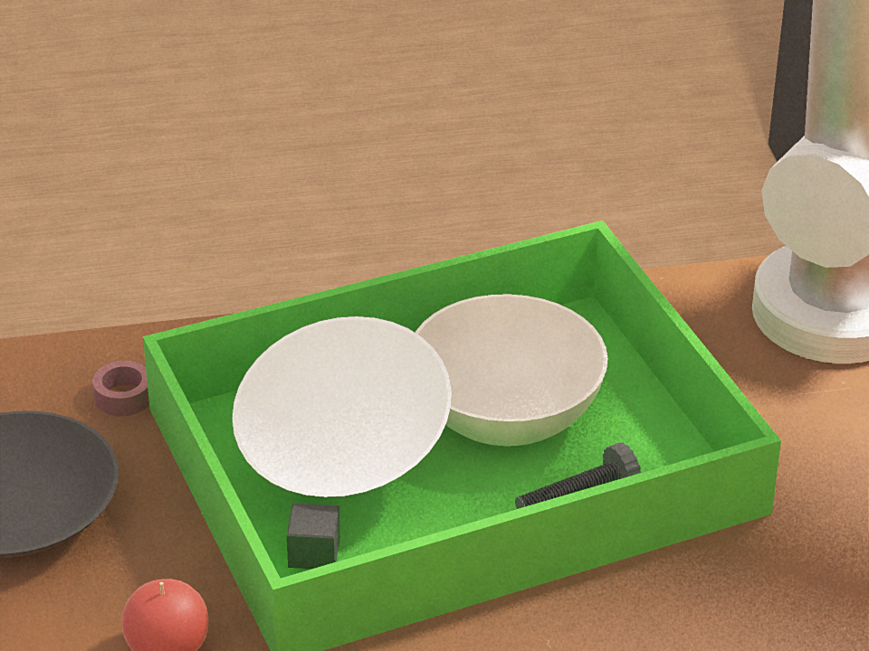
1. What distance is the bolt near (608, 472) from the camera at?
1.75m
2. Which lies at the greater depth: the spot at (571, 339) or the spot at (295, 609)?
the spot at (571, 339)
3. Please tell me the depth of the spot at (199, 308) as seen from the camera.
3.34m
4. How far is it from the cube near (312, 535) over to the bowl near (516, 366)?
0.27m
